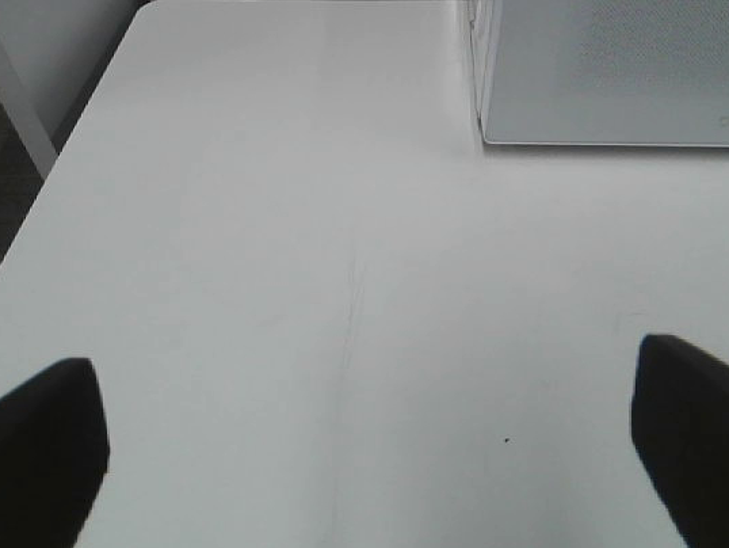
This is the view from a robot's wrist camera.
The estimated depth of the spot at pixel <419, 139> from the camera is 55.6 centimetres.
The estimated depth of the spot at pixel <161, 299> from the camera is 46.2 centimetres.
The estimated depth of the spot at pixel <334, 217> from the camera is 50.4 centimetres.
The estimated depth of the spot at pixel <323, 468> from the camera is 38.4 centimetres.
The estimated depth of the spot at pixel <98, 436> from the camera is 12.2 centimetres.
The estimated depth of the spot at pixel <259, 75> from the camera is 62.2 centimetres.
